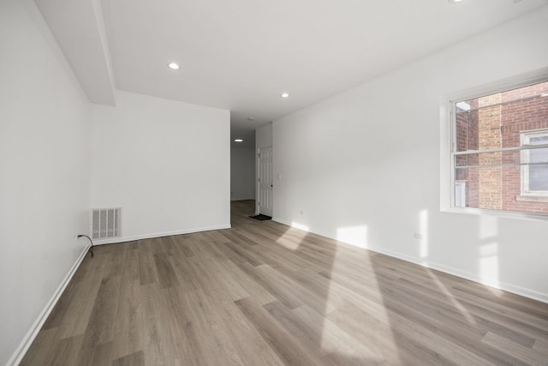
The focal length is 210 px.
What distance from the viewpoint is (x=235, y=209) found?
26.1 feet

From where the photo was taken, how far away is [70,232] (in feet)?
8.85

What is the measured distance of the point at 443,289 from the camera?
230cm

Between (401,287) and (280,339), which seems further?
(401,287)

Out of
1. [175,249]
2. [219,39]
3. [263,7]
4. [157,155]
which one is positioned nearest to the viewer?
[263,7]

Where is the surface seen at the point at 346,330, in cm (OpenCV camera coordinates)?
(57, 117, 169)

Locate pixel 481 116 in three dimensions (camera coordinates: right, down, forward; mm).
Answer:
(2521, -811, 2596)

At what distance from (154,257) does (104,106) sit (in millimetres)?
2871

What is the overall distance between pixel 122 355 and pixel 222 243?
247 centimetres

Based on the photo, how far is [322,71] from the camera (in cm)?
325

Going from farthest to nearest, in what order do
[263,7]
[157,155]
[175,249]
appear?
[157,155] > [175,249] > [263,7]

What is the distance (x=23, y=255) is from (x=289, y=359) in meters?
2.04

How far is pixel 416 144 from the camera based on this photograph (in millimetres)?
2953

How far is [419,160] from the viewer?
2.92 m

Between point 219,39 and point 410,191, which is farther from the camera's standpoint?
point 410,191

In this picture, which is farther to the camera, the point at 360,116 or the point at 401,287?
the point at 360,116

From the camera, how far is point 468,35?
2.44 metres

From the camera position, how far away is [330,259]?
3.19 meters

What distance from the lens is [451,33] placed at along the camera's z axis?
2393 millimetres

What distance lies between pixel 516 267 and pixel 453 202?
0.84m

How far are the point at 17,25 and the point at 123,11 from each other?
0.89 metres

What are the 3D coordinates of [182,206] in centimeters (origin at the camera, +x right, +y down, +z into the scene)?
(-196, 50, 460)

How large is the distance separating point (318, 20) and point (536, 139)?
2567mm
